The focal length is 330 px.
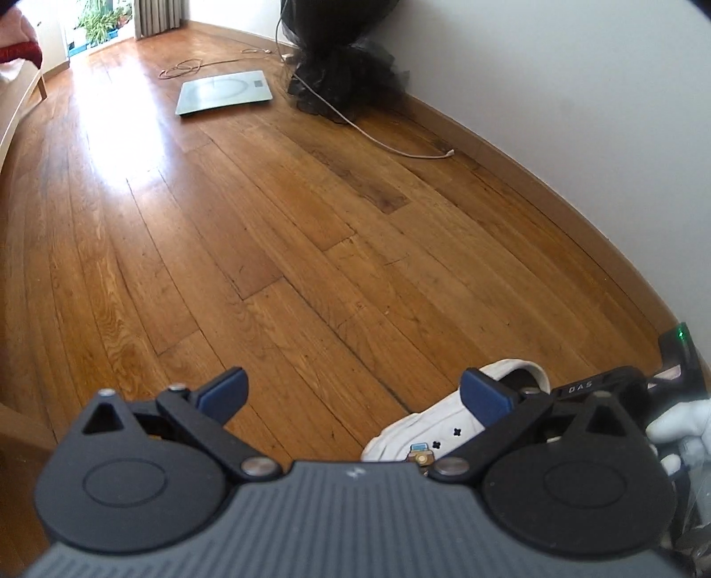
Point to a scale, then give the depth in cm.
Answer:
[224, 91], 67.7 cm

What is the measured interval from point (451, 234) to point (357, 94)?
44.7cm

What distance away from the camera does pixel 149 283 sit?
38.2 cm

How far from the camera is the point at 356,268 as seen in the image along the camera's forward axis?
1.452ft

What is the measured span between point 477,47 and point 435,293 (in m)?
0.529

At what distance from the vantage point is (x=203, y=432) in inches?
2.76

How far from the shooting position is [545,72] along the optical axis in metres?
0.443

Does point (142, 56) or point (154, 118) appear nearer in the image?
point (154, 118)

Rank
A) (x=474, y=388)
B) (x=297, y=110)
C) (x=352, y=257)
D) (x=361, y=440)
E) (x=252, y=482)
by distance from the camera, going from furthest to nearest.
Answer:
(x=297, y=110)
(x=352, y=257)
(x=361, y=440)
(x=474, y=388)
(x=252, y=482)

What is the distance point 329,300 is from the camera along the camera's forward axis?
0.410 m

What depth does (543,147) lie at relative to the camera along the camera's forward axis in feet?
1.773

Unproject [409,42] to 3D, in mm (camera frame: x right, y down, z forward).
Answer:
(124, -589, 608)

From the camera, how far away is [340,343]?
0.380 m

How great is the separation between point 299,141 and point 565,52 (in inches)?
21.77

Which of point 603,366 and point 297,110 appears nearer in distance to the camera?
point 603,366

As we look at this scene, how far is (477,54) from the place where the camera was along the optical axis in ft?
1.709

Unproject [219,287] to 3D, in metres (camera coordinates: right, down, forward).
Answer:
(-0.174, -0.006, 0.396)

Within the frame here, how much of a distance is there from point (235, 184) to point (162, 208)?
5.06 inches
